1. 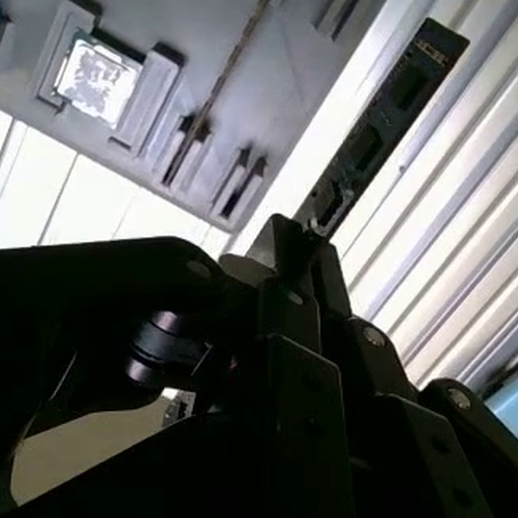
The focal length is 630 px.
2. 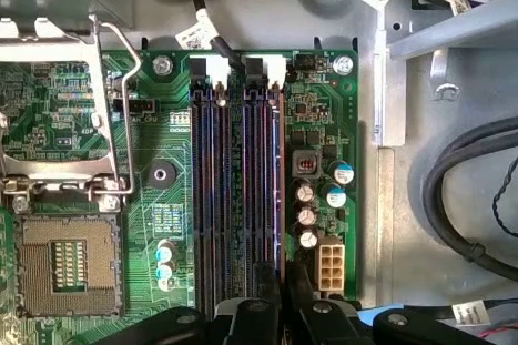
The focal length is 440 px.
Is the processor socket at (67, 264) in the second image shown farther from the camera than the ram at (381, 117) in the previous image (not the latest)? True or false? True
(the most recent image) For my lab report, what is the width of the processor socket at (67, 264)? Approx. 4.1 cm
